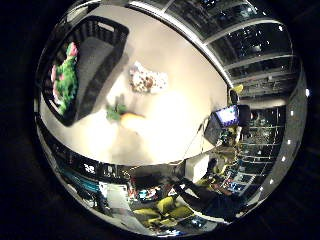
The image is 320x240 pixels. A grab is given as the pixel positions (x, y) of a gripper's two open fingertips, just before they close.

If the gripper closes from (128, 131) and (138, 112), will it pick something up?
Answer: Yes

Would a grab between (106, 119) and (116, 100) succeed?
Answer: No

